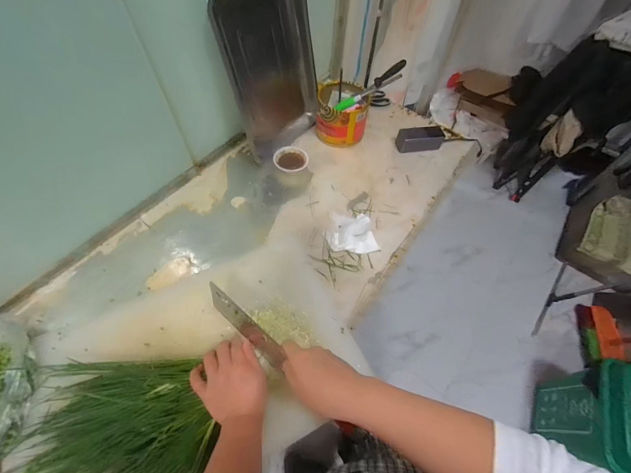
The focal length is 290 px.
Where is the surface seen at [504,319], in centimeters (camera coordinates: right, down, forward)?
(88.5, 39.1, 133.9)

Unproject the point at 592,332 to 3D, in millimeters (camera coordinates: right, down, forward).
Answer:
(1206, 416, 1243)

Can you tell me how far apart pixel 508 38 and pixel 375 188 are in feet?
4.770

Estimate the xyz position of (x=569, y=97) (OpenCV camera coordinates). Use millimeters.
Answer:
(1130, -617, 1272)

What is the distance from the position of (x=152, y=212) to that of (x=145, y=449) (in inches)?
18.61

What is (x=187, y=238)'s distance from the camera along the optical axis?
0.636 meters

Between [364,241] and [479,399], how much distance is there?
108.0 cm

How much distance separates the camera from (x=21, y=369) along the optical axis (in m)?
0.440

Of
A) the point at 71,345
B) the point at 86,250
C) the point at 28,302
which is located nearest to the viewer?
the point at 71,345

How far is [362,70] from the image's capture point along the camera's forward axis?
1.020 metres

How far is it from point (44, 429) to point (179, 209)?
440 millimetres

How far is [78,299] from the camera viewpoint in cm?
56.1

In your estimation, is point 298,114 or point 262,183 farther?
point 298,114

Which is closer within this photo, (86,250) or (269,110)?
(86,250)

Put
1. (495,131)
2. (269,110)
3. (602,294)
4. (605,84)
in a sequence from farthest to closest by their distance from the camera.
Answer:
(495,131)
(602,294)
(605,84)
(269,110)

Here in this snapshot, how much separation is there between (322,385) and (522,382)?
1279mm

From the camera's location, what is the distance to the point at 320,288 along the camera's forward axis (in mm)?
559

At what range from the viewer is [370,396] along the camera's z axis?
31.8 cm

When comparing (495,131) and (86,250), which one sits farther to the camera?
(495,131)

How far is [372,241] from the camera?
648mm

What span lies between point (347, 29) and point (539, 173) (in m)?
1.362

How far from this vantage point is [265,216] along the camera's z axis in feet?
2.212

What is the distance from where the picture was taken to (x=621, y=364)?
83.7 cm
